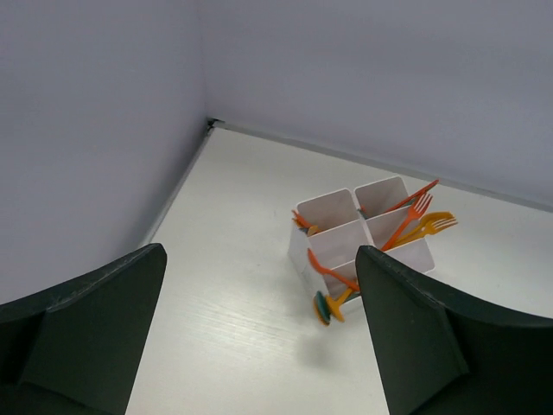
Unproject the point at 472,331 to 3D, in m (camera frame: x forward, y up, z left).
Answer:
(0.064, -0.023, -0.038)

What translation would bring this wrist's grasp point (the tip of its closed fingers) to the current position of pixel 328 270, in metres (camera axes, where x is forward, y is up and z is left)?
(0.324, -0.063, -0.083)

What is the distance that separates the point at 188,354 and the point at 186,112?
45.9cm

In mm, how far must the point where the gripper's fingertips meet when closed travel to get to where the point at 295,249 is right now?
402

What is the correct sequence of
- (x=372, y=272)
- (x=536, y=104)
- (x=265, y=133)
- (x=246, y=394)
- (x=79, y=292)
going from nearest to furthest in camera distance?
1. (x=79, y=292)
2. (x=372, y=272)
3. (x=246, y=394)
4. (x=536, y=104)
5. (x=265, y=133)

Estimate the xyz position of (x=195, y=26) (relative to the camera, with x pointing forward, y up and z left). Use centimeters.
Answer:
(62.8, 34.9, 14.5)

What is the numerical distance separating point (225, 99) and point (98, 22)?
369mm

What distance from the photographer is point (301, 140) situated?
77.9cm

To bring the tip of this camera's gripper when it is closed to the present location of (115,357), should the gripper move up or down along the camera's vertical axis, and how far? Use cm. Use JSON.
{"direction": "down", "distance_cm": 2.8}

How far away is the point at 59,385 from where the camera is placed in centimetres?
7.7

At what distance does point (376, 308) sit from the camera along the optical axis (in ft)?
0.403

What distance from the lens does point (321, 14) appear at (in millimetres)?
557

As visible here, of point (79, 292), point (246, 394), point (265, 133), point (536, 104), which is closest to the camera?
point (79, 292)

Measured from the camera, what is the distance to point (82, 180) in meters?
0.444

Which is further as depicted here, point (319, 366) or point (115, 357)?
point (319, 366)

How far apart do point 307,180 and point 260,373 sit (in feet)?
1.231

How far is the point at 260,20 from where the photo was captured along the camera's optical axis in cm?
59.2

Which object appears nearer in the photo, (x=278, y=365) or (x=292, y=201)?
(x=278, y=365)

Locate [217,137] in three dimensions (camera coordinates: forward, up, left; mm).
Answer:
(750, 168, 124)

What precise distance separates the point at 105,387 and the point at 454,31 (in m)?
0.635

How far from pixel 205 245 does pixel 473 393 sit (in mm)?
551

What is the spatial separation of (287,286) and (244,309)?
0.080 meters

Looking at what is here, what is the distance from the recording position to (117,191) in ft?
1.729

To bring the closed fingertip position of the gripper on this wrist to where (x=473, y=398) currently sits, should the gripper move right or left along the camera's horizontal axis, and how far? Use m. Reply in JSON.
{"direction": "right", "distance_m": 0.046}

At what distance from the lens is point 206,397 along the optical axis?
1.506 ft

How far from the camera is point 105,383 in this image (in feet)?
0.324

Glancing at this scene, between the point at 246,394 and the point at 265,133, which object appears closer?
the point at 246,394
